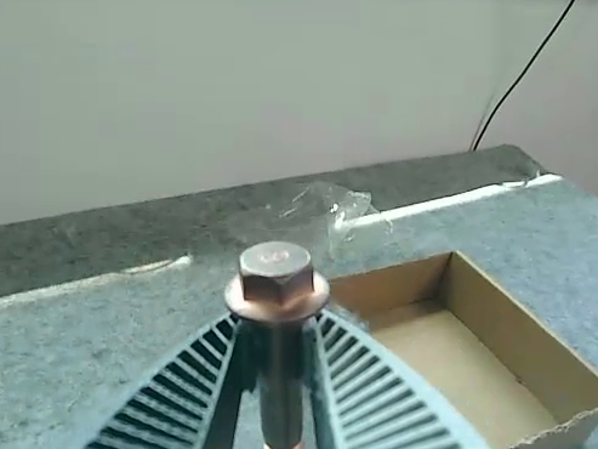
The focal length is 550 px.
| deeper of pixel 135,40 and pixel 597,109 | pixel 597,109 |
| pixel 440,187 depth (cm) | 64.2 |
| depth at pixel 514,204 (cm) | 63.3 |
